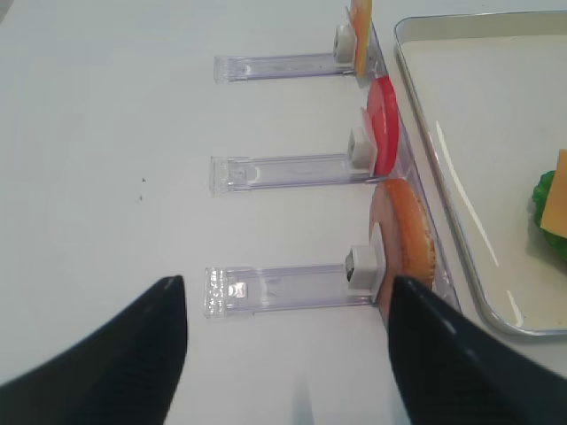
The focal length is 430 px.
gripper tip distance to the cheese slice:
0.271 meters.
